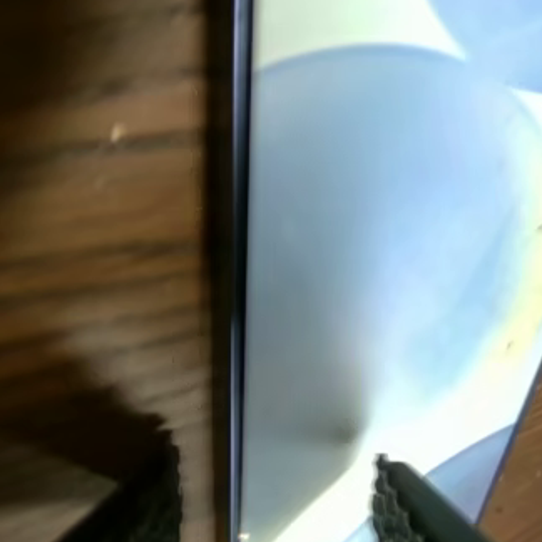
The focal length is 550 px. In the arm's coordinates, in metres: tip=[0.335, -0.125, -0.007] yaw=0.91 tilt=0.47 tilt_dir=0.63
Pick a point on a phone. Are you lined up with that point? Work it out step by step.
Phone: at (439, 104)
Where the gripper would land: (259, 457)
Offset right in the picture ~ 0.030 m
Offset up in the picture ~ 0.060 m
Picture right, in the arm's axes = (cos(yaw), sin(yaw)) = (cos(0.91), sin(0.91)) = (0.614, 0.790)
Picture up, in the arm's axes = (-sin(yaw), cos(yaw)) = (-0.790, 0.614)
Move = offset right * picture right + offset up * picture up = 0.030 * (0.614, 0.790) + 0.060 * (-0.790, 0.614) = (-0.029, 0.061) m
New position = tip + move = (0.335, -0.125) + (-0.029, 0.061) = (0.306, -0.064) m
Length of the move = sqrt((-0.029)**2 + 0.061**2) = 0.068 m
Lined up (within 0.02 m)? 0.068 >= 0.02, so no
